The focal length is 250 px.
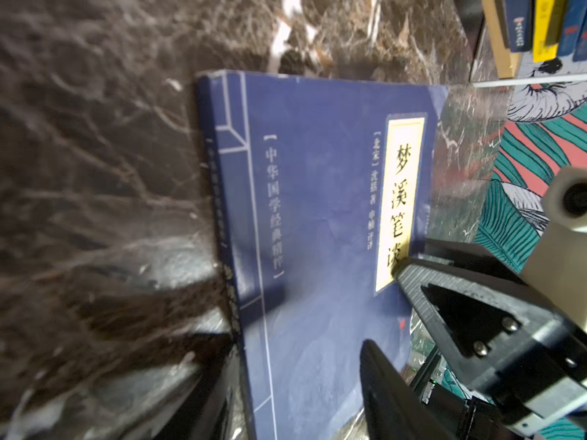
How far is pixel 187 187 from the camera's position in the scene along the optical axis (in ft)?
0.232

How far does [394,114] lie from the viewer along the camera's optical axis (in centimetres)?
11.7

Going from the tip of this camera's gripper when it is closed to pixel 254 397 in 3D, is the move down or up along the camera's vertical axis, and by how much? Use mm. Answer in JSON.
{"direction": "down", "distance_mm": 19}

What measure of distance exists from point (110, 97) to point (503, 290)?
0.188 meters

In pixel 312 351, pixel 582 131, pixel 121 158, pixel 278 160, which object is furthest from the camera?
pixel 582 131

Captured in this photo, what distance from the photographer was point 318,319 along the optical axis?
118 millimetres

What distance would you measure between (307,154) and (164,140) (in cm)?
4.6

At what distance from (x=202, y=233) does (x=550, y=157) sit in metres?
0.791

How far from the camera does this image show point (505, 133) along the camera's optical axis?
1.983 ft

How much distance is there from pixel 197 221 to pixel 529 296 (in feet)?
0.575

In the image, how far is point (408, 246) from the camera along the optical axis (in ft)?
0.530

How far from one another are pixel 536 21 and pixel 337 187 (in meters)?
0.165

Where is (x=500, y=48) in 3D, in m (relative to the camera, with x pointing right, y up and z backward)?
(0.165, 0.127, -0.190)

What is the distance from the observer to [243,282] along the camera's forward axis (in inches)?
3.36

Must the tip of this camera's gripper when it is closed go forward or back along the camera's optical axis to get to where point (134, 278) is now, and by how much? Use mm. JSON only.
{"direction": "back", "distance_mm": 29}

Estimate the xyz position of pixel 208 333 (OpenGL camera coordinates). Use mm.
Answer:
(-30, -37, -88)

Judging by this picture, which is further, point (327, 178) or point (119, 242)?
point (327, 178)

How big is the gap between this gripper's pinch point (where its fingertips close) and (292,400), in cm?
4.0

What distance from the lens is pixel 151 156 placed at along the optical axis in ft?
0.205

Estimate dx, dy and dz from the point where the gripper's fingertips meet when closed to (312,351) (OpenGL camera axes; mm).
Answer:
(8, -10, -24)

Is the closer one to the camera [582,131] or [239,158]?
[239,158]

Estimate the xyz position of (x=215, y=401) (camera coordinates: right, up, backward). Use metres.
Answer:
(-0.022, -0.047, -0.071)

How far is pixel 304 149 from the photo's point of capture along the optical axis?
88 mm

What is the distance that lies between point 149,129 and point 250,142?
0.085 ft

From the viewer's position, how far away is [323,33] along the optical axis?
94 mm

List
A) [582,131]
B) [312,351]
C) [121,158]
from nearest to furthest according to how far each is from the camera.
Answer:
[121,158] → [312,351] → [582,131]
